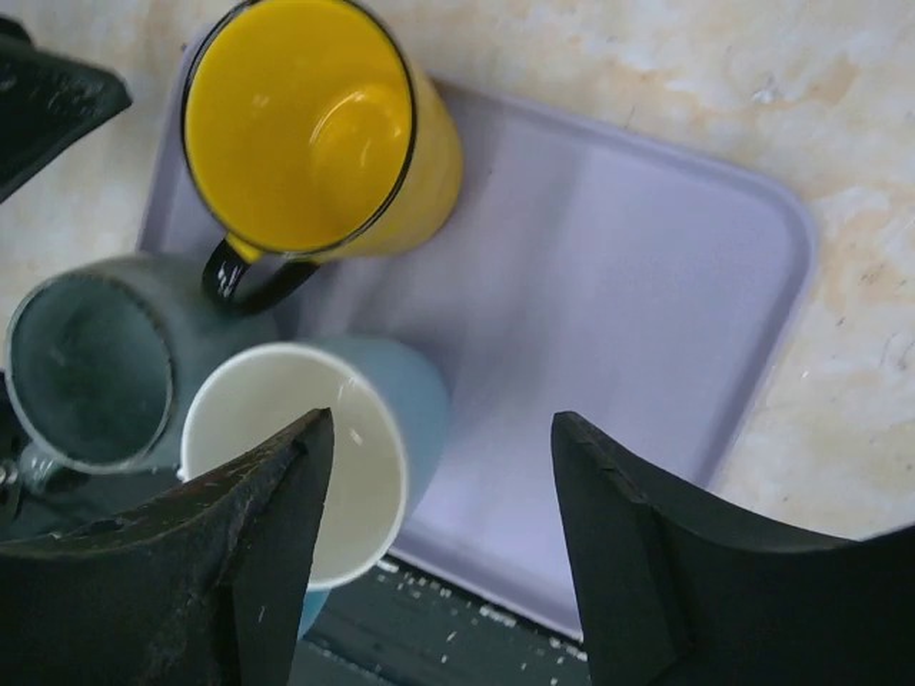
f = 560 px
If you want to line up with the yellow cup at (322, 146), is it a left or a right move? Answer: left
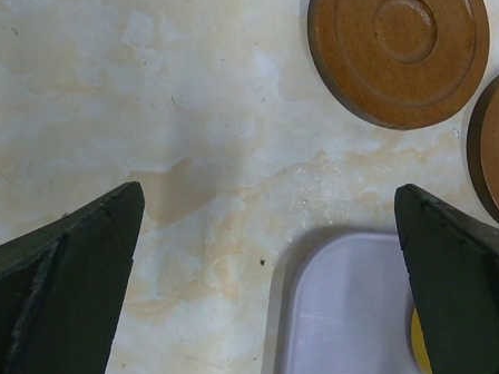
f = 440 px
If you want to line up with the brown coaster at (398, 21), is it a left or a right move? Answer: right
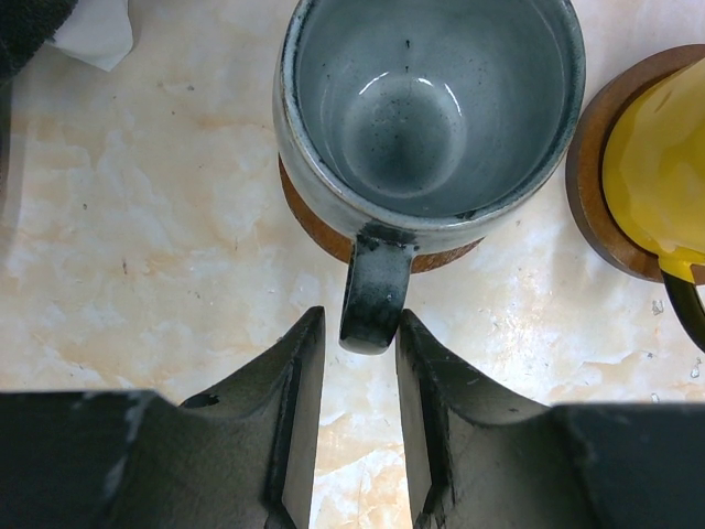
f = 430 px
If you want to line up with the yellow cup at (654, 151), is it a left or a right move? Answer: right
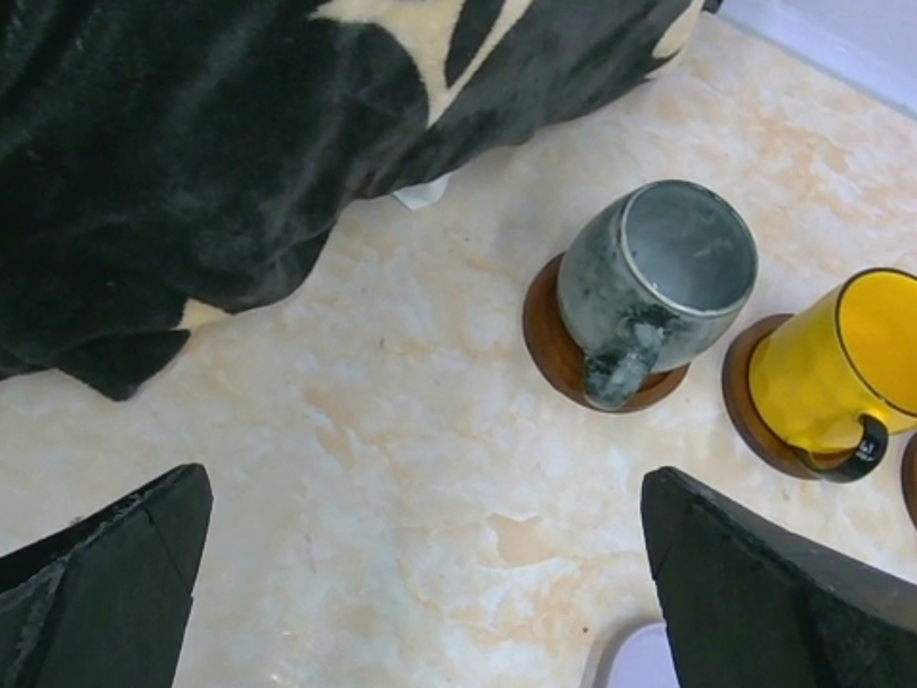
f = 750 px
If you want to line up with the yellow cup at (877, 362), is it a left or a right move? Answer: right
